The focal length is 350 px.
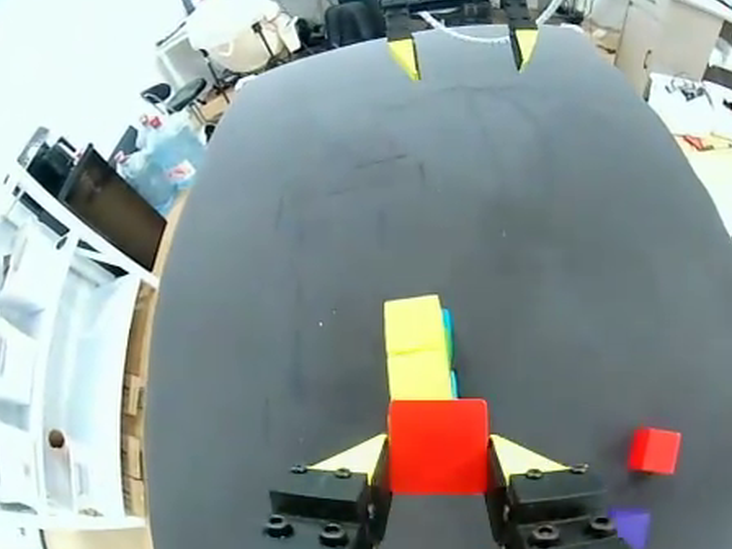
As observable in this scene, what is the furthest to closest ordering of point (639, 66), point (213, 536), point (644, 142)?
1. point (639, 66)
2. point (644, 142)
3. point (213, 536)

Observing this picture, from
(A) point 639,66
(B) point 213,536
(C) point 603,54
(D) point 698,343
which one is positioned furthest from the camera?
(A) point 639,66

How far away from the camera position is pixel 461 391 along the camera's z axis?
0.787ft

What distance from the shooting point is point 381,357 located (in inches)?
10.66

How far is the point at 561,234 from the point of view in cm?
27.4

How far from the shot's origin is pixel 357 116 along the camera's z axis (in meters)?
0.43

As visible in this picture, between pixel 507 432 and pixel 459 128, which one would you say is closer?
pixel 507 432

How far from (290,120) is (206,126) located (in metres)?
2.01

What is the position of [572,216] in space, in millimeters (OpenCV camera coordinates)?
(191, -60, 279)

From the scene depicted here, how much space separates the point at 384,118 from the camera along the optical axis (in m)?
0.41

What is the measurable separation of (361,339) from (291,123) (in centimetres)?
35.0

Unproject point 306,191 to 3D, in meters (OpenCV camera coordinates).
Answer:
(-0.070, -0.094, 0.384)

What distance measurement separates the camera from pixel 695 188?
250mm

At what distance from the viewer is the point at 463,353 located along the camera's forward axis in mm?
253

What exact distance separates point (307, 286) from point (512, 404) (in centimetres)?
20.7

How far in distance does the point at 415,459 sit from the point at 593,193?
12.55 inches

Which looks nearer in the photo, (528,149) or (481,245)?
(481,245)

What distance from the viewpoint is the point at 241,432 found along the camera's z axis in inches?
10.84

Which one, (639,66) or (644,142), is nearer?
(644,142)

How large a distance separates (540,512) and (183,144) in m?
2.11

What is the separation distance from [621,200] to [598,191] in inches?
1.04

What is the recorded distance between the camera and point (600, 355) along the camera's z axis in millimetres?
217

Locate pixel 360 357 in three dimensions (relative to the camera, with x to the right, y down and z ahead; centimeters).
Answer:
(-0.6, 6.7, 27.6)
